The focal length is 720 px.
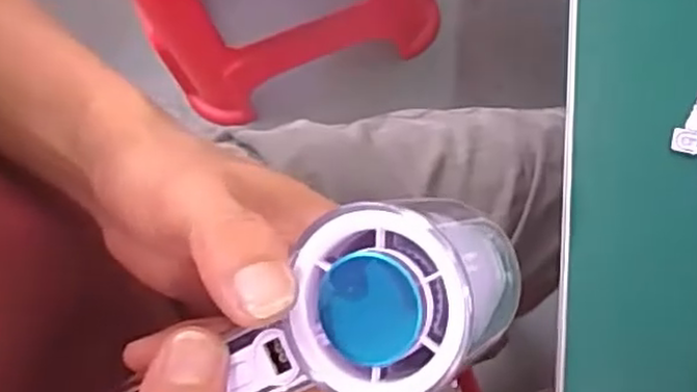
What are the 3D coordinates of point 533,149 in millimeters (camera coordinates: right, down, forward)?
(136, -34, 513)

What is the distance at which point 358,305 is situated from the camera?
0.208 m

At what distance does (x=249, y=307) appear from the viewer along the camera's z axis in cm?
20.6

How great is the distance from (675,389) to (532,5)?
2.903 ft

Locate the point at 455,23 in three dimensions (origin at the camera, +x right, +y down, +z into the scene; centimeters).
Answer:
(17.8, -28.0, 116.8)

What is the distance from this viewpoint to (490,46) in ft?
3.776

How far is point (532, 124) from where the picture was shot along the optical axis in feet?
1.712

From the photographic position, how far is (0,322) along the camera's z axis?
309 mm

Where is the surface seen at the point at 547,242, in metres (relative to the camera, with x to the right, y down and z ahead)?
(0.145, 0.034, 0.506)

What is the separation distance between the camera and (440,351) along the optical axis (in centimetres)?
20.3

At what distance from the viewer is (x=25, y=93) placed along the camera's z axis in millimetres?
319

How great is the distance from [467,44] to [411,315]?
3.343 feet

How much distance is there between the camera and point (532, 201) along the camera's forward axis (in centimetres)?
50.9

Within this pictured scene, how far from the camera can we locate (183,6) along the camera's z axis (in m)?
0.897
